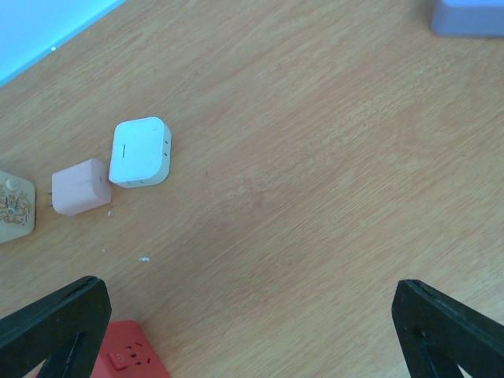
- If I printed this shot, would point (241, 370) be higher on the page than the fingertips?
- No.
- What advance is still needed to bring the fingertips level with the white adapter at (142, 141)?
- 8.0 inches.
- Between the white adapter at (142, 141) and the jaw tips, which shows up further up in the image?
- The white adapter at (142, 141).
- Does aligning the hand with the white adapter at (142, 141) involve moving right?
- No.
